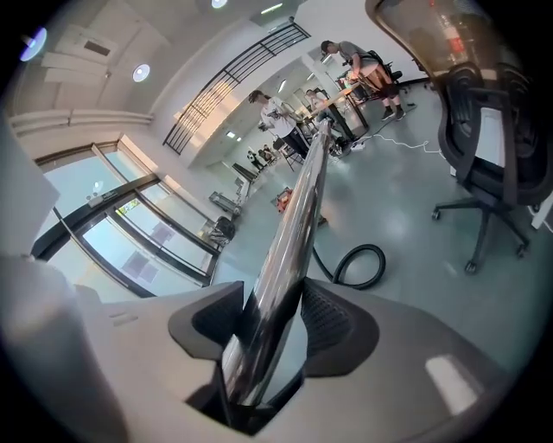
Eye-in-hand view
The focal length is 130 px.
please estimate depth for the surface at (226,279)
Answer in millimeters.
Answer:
About 2023 millimeters.
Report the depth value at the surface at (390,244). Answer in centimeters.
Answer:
Depth: 68.5 centimeters.
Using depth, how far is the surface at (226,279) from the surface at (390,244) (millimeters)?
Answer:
About 2235 millimeters.
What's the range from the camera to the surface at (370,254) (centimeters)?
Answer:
The depth is 76.1 centimeters.
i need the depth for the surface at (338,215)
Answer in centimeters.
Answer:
Close to 119.9 centimeters.
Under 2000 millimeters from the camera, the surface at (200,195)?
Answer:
No.
